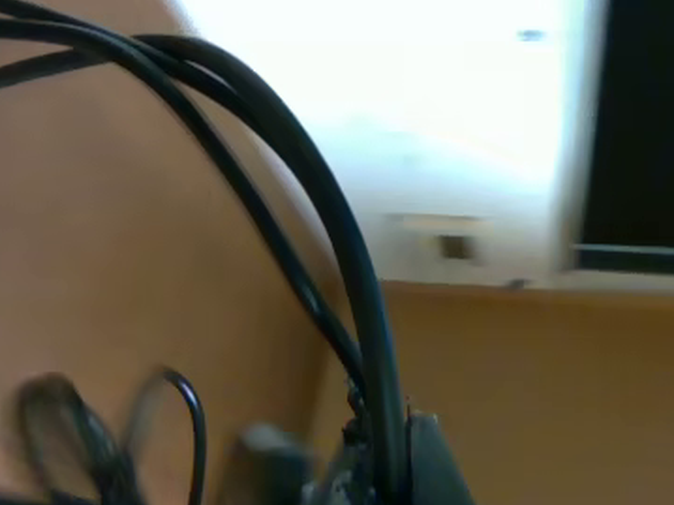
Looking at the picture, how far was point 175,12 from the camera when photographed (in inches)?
23.57

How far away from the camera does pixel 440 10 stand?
1.749ft

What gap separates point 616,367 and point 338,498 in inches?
39.37

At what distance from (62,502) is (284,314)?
0.618 meters

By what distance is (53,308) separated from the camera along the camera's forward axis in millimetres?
487

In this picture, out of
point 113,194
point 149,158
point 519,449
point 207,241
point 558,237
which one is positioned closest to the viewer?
point 113,194

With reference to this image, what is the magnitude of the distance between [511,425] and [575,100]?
1.789 feet

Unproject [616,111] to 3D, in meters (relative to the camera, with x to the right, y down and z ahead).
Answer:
(0.324, -0.163, 0.669)

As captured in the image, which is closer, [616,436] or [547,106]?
[547,106]

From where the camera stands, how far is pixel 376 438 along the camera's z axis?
0.081 metres

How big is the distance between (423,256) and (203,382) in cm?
43.6

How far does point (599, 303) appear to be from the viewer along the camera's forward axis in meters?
1.001

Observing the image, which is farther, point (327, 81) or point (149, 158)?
point (327, 81)

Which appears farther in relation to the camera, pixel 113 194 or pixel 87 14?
pixel 113 194

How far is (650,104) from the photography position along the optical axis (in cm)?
64.5

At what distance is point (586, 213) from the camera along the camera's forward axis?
2.863 ft

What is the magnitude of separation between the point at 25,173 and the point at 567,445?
0.815 metres

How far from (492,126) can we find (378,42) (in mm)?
167

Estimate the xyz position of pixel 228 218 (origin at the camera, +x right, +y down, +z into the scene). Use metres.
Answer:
(-0.122, -0.039, 0.715)

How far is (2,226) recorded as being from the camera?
439 mm

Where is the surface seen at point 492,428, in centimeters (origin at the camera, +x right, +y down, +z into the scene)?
(24.8, 27.9, 95.2)

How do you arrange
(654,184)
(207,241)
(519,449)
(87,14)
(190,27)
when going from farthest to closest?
1. (519,449)
2. (654,184)
3. (207,241)
4. (190,27)
5. (87,14)

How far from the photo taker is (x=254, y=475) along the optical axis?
0.782 ft
